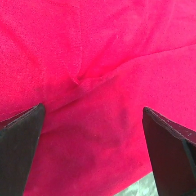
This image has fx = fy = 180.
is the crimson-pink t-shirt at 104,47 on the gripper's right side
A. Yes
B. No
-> A
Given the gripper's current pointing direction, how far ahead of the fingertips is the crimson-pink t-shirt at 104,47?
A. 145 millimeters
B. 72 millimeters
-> B
